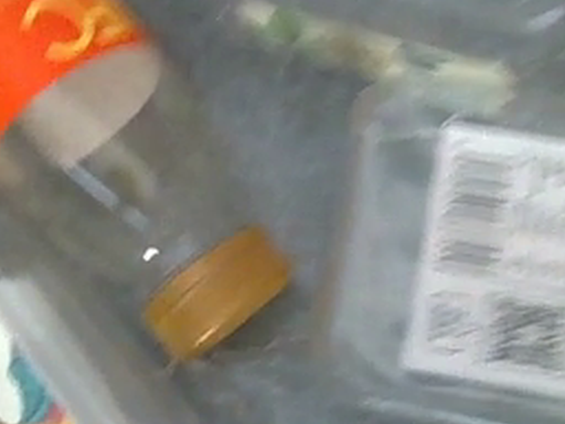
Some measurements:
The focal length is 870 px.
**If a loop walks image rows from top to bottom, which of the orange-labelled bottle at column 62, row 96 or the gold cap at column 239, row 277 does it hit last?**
the gold cap

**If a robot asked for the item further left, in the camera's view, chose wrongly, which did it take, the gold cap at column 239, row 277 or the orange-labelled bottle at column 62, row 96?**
the gold cap

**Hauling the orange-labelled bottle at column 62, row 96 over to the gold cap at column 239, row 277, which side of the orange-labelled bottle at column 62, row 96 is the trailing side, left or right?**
left

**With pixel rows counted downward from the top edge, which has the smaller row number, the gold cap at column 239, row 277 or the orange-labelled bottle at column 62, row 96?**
the orange-labelled bottle

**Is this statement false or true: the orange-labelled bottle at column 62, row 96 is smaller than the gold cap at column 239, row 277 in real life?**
false

